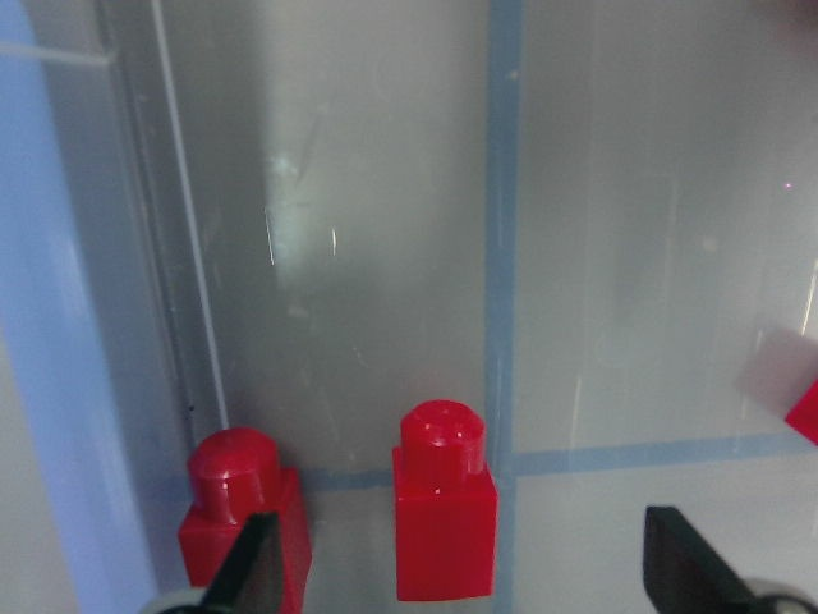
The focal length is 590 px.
The red block @ x=447, y=499 sits 1.6 cm from the gripper's fingertips.
